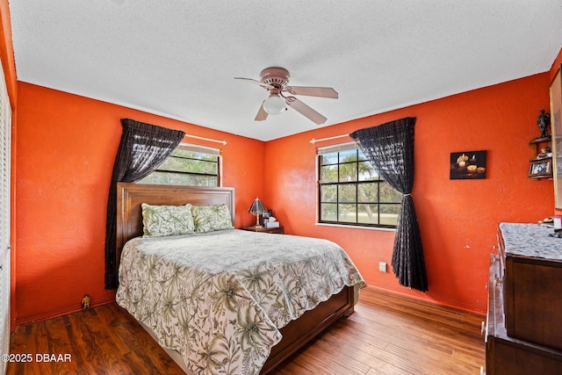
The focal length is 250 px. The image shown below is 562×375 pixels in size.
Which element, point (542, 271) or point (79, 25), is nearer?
point (542, 271)

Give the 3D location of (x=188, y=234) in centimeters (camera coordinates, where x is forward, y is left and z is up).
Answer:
(308, 114, -58)

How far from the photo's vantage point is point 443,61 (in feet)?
6.81

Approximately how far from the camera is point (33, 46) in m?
1.88

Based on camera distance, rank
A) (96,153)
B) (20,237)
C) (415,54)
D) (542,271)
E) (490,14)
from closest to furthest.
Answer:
(542,271) < (490,14) < (415,54) < (20,237) < (96,153)

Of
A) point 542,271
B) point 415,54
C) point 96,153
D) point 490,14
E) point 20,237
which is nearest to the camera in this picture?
point 542,271

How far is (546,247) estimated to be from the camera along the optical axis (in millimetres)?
1050

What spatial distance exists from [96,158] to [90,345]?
1.91 meters

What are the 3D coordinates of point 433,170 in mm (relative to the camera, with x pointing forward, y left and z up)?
(2924, -1779, 195)

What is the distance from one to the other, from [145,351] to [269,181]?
3.28 m

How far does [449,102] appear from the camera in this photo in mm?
2809

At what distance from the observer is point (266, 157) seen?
4.91 meters

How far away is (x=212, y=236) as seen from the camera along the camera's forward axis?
2.98 m

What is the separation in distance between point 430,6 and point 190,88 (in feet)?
6.97

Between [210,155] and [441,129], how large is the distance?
10.6 feet

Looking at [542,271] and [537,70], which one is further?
[537,70]

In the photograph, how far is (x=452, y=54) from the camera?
6.52 feet

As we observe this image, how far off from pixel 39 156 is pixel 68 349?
1842 millimetres

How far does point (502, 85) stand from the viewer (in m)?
2.49

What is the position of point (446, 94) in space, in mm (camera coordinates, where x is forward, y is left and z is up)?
(2775, -1835, 1032)

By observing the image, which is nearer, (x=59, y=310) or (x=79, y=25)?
(x=79, y=25)

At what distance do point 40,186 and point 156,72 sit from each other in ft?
5.50

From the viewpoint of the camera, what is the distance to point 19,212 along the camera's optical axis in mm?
2402
